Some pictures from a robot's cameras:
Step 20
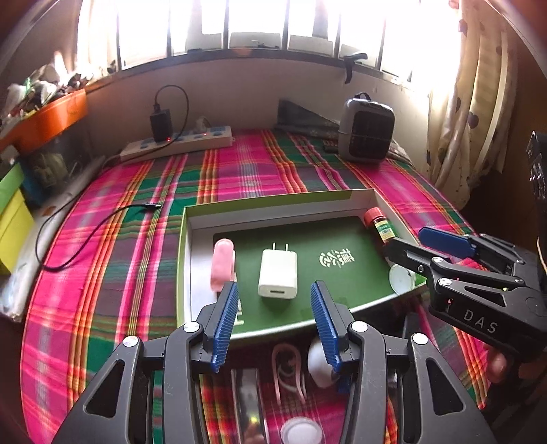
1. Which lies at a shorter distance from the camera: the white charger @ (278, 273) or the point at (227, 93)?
the white charger @ (278, 273)
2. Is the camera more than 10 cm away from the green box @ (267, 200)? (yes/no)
yes
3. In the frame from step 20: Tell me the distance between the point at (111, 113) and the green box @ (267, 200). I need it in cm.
50.2 cm
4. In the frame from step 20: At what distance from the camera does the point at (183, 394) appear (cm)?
4.4 cm
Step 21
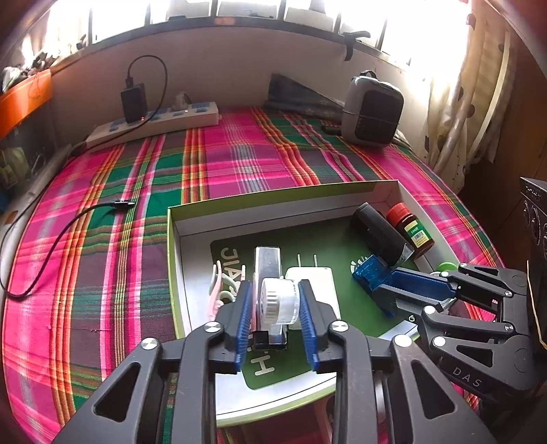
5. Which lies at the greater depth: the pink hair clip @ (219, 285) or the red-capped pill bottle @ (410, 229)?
the red-capped pill bottle
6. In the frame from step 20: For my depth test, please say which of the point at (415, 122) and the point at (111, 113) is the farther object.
the point at (415, 122)
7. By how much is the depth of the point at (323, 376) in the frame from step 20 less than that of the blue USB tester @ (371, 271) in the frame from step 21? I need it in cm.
3.6 cm
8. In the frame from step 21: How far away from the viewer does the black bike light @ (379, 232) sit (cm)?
16.8 cm
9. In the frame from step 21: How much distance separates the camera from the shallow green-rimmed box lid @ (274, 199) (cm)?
17.3 cm
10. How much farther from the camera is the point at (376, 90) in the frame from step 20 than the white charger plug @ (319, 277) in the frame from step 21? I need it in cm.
30.9 cm
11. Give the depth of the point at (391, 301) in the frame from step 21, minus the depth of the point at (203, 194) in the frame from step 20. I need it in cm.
-15.9 cm
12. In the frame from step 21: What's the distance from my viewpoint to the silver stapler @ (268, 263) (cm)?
15.1 cm
